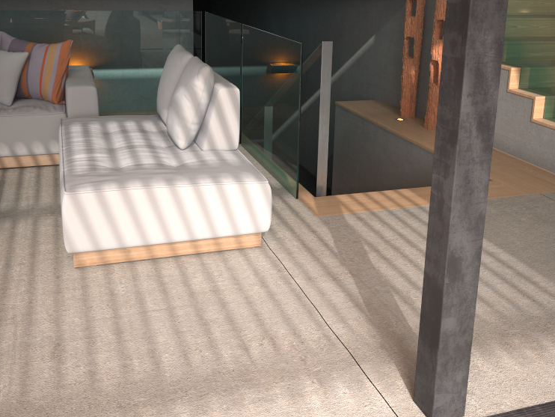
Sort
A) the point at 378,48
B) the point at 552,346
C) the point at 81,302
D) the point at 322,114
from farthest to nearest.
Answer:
the point at 378,48 → the point at 322,114 → the point at 81,302 → the point at 552,346

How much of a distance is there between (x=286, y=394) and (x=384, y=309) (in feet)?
2.39

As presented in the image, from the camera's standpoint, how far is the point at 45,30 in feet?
19.4

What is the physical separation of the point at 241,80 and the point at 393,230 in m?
2.10

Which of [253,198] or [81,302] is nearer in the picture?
[81,302]

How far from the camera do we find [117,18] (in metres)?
6.07

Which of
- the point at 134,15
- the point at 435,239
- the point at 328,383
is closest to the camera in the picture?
the point at 435,239

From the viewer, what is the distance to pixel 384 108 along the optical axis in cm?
691

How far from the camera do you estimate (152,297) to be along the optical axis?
2963 millimetres

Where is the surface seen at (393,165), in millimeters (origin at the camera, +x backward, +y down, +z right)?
(-6063, -392, 1065)

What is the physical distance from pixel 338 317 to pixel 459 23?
144cm

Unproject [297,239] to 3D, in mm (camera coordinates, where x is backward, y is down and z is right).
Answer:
(-3593, 162, 107)

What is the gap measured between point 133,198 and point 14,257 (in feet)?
2.32

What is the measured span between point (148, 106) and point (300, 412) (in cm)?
471

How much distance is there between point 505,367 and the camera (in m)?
2.51

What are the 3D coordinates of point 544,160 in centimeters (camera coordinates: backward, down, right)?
(-491, -36, 201)

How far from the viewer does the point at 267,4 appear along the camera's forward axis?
10938 mm

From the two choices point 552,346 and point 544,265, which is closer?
point 552,346

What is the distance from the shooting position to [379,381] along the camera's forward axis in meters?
2.42

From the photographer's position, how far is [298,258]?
11.0ft

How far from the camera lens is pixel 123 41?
616cm

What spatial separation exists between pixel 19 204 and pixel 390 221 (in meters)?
2.20

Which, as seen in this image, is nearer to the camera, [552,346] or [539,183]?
[552,346]
